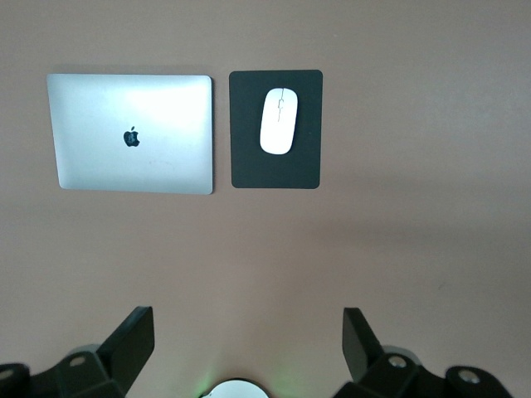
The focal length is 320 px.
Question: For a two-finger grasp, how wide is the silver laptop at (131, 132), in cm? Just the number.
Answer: 21.2

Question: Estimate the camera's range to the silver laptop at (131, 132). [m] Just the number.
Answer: 0.591

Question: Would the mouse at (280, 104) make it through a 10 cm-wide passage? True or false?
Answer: True

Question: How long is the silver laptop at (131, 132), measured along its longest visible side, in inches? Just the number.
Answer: 12.0

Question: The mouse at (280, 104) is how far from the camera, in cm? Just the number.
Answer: 55.7

